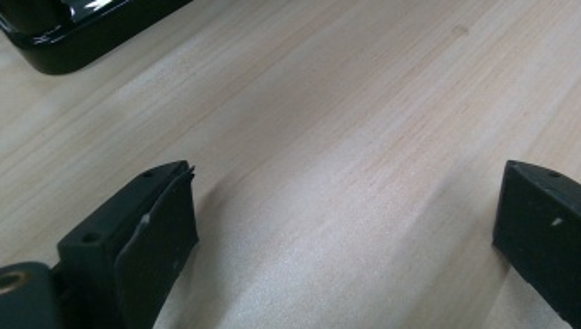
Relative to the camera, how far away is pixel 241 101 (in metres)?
0.123

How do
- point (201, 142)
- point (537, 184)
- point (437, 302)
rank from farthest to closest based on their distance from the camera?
point (201, 142), point (437, 302), point (537, 184)

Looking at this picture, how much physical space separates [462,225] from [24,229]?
12.2cm

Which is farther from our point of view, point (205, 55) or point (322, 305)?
point (205, 55)

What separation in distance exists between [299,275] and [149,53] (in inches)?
3.71

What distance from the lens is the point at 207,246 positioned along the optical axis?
0.336ft

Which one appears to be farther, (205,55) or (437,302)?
(205,55)

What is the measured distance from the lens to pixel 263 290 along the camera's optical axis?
96mm

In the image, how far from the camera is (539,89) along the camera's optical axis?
122 mm

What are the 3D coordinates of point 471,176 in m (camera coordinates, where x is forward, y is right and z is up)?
(0.108, 0.054, -0.004)

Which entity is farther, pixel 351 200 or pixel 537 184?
pixel 351 200

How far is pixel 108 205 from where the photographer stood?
0.071 meters

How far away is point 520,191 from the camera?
77 mm

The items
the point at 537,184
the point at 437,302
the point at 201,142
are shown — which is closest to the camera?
the point at 537,184

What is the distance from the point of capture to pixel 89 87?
12.8cm

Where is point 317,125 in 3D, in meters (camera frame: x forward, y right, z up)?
(0.118, 0.009, 0.013)

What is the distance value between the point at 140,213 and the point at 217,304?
1.49 inches

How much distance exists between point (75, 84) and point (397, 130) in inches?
4.31

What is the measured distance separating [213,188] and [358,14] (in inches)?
3.40

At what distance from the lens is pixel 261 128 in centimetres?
11.8

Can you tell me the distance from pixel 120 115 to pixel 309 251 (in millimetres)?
75

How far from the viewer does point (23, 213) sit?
0.108 metres

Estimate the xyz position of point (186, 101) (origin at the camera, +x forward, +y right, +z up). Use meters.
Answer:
(0.124, -0.034, 0.021)
